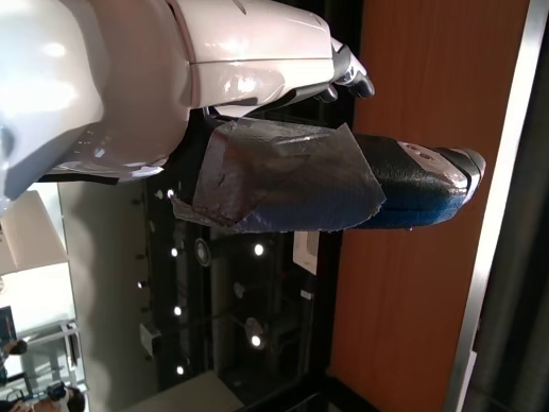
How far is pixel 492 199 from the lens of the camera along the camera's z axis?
0.517 m

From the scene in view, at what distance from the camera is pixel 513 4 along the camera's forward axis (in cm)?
45.6

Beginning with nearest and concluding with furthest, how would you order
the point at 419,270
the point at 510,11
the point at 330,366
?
the point at 510,11 < the point at 419,270 < the point at 330,366

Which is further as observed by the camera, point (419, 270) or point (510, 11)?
point (419, 270)

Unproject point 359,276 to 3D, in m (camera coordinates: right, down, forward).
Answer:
(0.153, 0.127, 0.749)

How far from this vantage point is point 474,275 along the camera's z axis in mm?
552

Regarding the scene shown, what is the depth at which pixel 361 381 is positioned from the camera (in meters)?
0.791

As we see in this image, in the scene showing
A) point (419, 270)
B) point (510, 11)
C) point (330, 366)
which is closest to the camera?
point (510, 11)

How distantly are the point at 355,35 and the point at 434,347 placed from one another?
49.4 centimetres

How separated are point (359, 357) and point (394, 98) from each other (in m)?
0.476

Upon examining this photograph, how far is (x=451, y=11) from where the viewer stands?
1.703 feet

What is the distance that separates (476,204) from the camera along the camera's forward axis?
0.529m

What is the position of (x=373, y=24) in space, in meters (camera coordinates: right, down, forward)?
(0.147, -0.270, 0.625)

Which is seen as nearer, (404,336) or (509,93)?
(509,93)

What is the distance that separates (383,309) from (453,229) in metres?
0.213

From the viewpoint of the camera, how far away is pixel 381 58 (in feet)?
2.034

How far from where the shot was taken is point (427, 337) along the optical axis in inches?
25.12

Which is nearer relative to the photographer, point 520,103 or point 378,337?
point 520,103

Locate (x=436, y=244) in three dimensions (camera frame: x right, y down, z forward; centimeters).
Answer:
(23.2, 5.5, 59.3)

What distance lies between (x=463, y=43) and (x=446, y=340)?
1.345 ft

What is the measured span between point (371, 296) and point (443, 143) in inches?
11.98

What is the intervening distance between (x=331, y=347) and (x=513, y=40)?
2.064 feet

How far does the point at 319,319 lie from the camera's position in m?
0.828
